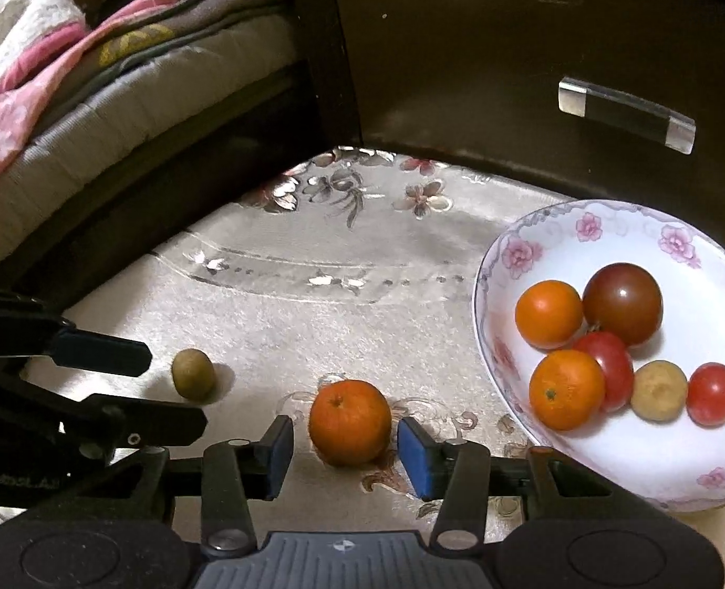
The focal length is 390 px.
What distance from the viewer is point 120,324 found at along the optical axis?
0.23 m

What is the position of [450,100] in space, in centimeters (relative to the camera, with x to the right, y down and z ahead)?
(6.7, -14.8, 26.4)

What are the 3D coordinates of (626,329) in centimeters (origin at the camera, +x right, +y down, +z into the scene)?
(11.6, 1.2, 14.2)

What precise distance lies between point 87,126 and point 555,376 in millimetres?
309

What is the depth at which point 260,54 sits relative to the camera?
0.979ft

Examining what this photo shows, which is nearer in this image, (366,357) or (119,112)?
(366,357)

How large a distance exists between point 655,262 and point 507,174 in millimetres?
132

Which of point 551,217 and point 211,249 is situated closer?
point 551,217

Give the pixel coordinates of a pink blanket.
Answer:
[2, 117]

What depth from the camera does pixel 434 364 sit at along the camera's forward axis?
7.34 inches

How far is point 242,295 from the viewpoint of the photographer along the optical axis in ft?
0.79

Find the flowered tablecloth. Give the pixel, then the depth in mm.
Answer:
(291,328), 216 mm

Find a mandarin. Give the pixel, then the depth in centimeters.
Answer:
[349,422], 14.4 centimeters

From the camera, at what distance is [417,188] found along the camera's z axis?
286 mm

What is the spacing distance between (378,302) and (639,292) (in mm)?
139

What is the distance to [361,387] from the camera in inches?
6.05

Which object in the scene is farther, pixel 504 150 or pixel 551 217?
pixel 504 150

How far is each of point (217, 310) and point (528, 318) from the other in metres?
0.18

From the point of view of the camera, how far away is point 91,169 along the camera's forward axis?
222 millimetres

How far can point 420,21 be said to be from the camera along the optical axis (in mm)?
230
